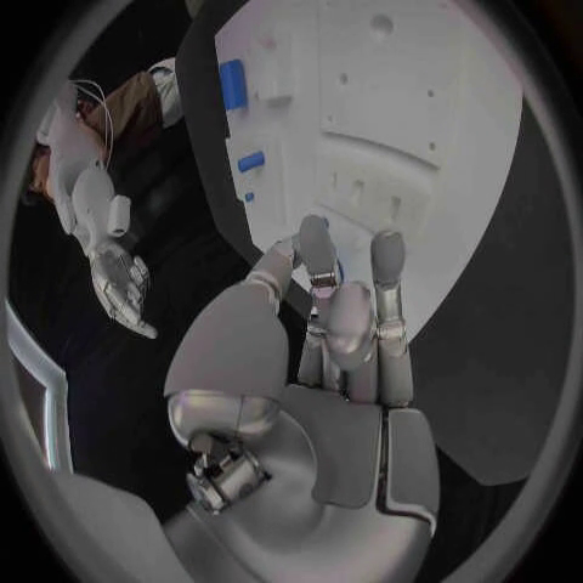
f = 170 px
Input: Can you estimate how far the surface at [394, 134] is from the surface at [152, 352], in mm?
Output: approx. 1046 mm
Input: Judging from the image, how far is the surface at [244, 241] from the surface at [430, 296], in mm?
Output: approx. 466 mm
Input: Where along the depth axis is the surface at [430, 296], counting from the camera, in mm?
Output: approx. 137 mm
